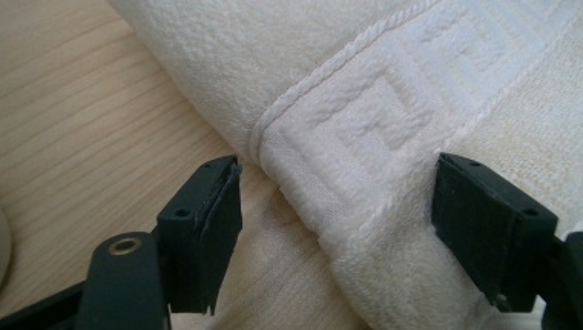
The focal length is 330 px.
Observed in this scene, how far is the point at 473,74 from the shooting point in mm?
116

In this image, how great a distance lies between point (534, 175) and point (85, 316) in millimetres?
129

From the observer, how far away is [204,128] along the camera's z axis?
140mm

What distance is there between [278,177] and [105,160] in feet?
0.24

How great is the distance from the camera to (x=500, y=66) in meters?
0.12

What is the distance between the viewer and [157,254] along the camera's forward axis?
6.3cm

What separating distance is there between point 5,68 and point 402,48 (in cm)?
16.9

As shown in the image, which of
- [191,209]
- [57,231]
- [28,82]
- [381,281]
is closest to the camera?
[191,209]

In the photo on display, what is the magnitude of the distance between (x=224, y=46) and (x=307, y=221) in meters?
0.06

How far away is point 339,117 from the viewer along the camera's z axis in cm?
10.3

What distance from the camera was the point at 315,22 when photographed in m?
0.10

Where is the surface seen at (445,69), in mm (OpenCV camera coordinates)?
(54, -33, 113)

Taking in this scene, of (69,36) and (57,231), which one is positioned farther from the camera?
(69,36)

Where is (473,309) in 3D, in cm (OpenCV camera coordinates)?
(4.6, 3.6, 8.2)

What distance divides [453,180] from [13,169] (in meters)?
0.15

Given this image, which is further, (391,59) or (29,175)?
(29,175)

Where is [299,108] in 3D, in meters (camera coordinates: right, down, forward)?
(0.003, -0.017, 0.100)

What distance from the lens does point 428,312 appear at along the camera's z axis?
8.4 cm

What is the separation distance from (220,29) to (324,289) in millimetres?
91

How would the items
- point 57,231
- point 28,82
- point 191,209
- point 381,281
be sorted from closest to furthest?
1. point 191,209
2. point 381,281
3. point 57,231
4. point 28,82

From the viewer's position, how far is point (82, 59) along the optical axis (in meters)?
0.15

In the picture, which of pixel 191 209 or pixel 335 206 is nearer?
pixel 191 209

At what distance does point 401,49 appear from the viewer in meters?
0.11
